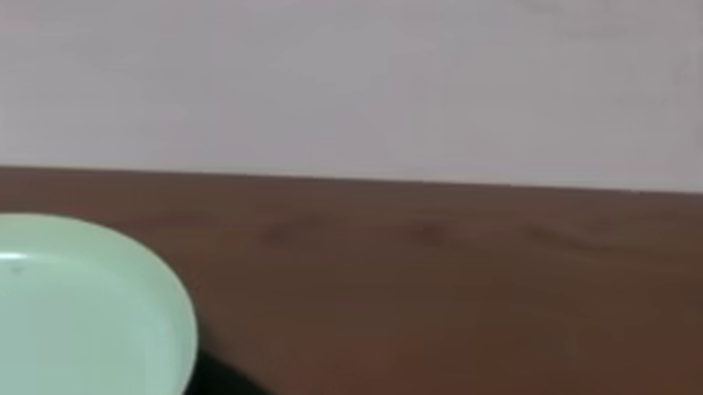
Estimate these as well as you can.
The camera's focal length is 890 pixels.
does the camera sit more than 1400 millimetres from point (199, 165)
Nope
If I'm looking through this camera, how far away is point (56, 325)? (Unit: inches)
I'd estimate 15.1 inches.
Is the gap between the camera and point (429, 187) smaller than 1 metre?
Yep
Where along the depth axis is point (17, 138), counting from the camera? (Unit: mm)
Estimated at 570 millimetres.
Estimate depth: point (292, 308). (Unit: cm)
Roughly 44.4 centimetres.
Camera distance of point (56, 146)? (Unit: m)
It's 0.574 metres away.
